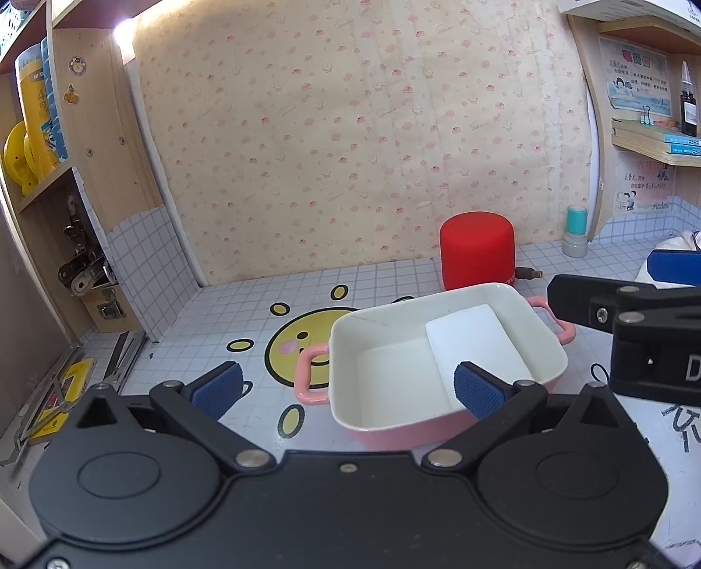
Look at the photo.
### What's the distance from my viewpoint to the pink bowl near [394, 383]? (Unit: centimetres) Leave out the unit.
24.1

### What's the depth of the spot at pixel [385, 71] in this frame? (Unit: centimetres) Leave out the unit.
29.6

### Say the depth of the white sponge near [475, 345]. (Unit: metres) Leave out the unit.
0.226

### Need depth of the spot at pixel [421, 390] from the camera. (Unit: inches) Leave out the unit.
9.0

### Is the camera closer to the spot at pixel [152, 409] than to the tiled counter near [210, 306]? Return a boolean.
True

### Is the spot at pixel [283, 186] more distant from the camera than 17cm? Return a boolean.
True

